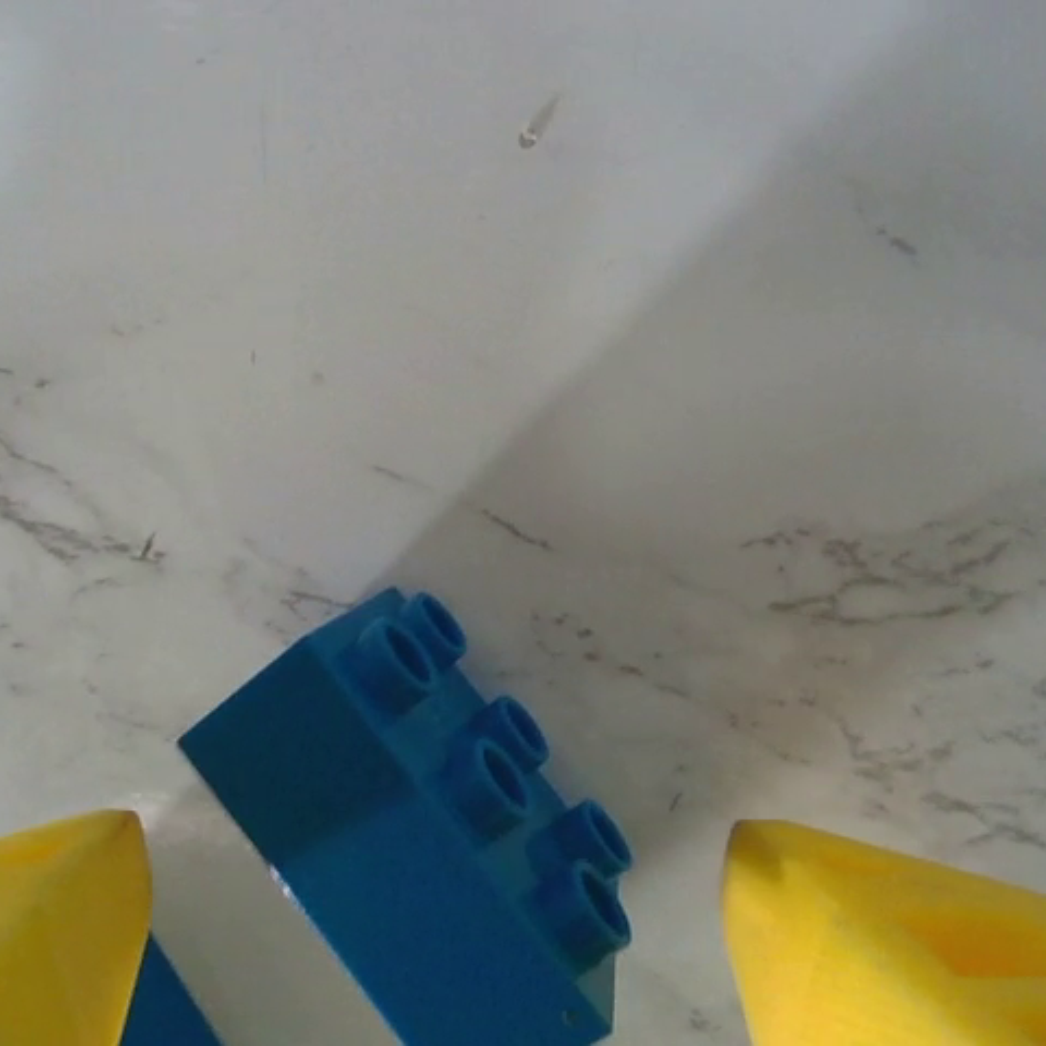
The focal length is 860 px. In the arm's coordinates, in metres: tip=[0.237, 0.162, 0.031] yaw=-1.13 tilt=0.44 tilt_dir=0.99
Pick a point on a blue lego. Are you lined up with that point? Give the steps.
Blue lego: at (432, 861)
Where the gripper would land: (436, 861)
Offset right in the image ≈ 0.003 m
Offset up in the image ≈ 0.005 m
Image right, in the arm's axes = (cos(yaw), sin(yaw)) = (cos(-1.13), sin(-1.13)) = (0.427, -0.904)
Image up, in the arm's axes = (-sin(yaw), cos(yaw)) = (0.904, 0.427)
Move = offset right * image right + offset up * image up = 0.003 * (0.427, -0.904) + 0.005 * (0.904, 0.427) = (0.006, -0.001) m
Target = tip + move = (0.237, 0.162) + (0.006, -0.001) = (0.243, 0.161) m
Length of the move = sqrt(0.006^2 + (-0.001)^2) = 0.006 m
Lined up (within 0.02 m)? 0.006 < 0.02, so yes
